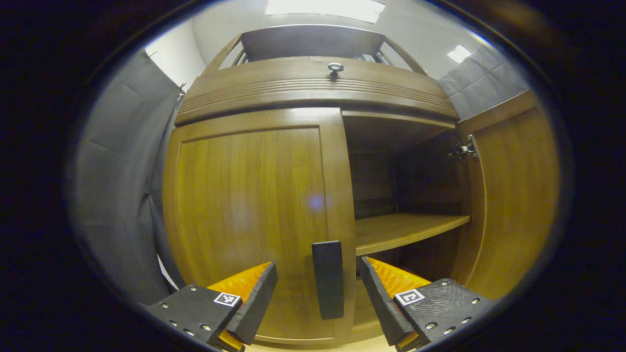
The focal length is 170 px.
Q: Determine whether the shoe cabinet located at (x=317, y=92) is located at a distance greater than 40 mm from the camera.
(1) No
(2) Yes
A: (2) Yes
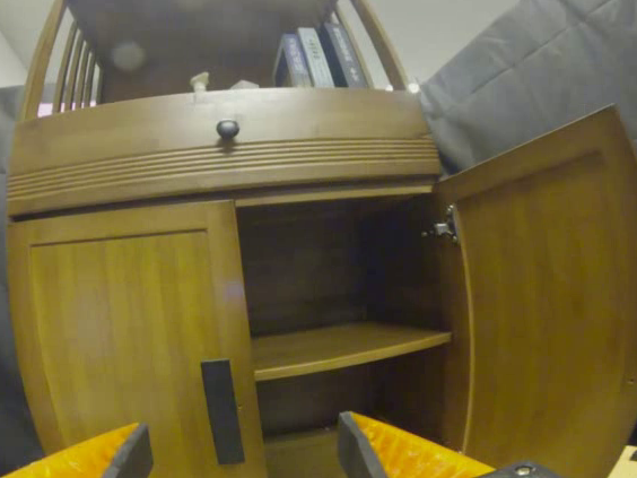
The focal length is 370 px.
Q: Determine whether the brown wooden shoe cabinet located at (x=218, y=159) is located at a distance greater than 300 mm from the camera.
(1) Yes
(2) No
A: (2) No
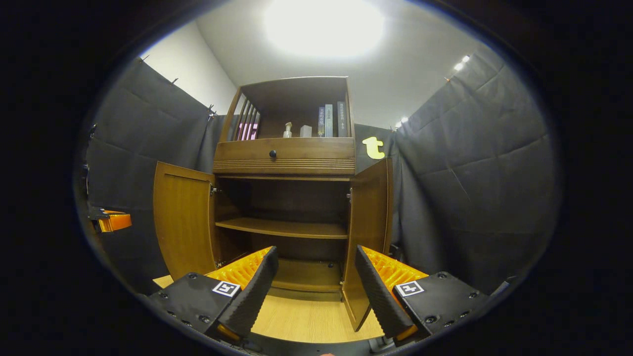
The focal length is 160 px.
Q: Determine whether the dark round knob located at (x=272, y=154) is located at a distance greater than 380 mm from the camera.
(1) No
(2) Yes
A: (2) Yes
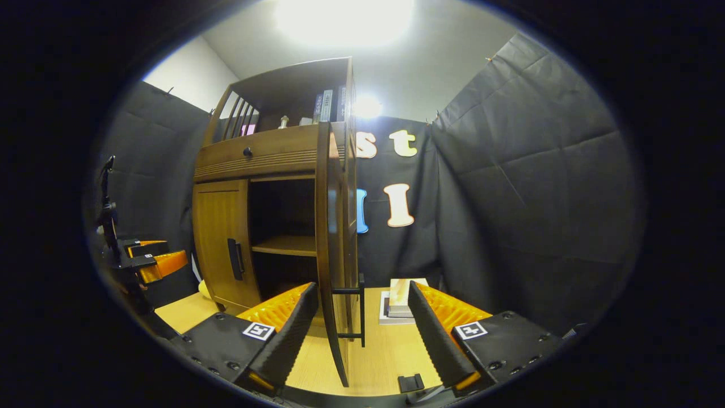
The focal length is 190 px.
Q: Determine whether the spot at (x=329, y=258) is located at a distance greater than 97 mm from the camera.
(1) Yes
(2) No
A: (1) Yes
